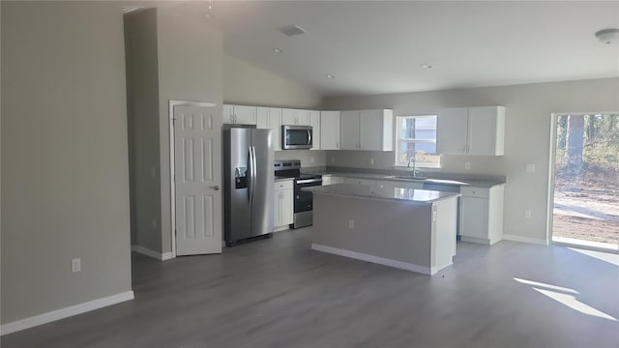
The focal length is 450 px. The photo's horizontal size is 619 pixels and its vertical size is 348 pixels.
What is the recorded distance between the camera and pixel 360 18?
15.8 ft

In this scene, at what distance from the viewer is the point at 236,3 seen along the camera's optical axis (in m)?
4.90

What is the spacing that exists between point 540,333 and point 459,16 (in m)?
2.96

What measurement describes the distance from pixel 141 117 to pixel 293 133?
2669 mm

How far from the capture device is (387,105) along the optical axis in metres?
8.13

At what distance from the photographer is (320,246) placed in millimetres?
6180

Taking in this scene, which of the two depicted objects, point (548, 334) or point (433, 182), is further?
point (433, 182)

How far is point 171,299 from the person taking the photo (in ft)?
14.2

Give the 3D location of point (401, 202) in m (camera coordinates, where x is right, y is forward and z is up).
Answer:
(1.09, 5.29, -0.34)

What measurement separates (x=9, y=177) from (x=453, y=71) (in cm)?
533

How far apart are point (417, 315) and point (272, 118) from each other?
444 cm

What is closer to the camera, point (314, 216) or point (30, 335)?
point (30, 335)

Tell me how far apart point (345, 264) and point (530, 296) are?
2062 millimetres

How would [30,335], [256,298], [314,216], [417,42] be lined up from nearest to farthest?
[30,335], [256,298], [417,42], [314,216]

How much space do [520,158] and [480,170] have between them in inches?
24.8

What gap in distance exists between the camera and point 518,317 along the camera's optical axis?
3898mm

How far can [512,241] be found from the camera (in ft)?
22.2

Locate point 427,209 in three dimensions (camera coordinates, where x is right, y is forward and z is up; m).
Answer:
(1.35, 5.16, -0.41)

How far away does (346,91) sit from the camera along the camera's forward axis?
8.36 m

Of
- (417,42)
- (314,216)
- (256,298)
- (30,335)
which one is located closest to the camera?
(30,335)

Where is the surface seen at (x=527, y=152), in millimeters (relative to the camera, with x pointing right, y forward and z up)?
(3201, 6586, 319)

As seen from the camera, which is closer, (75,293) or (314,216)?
(75,293)

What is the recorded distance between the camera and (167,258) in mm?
5727
